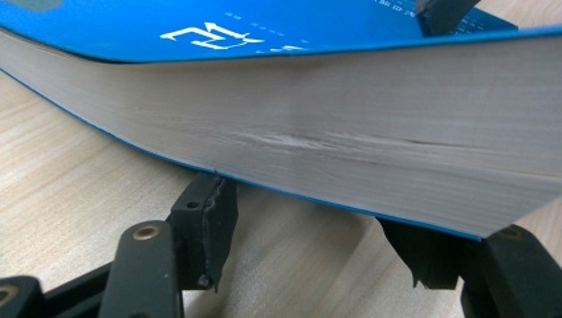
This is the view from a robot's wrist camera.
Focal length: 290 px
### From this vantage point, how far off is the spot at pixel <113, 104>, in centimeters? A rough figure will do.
9cm

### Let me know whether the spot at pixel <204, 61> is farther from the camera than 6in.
no

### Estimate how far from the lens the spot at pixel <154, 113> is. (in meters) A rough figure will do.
0.09m

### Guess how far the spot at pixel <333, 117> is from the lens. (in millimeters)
62mm

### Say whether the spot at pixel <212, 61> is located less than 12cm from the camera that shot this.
yes

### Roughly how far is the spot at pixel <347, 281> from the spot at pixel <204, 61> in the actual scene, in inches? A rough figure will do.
3in

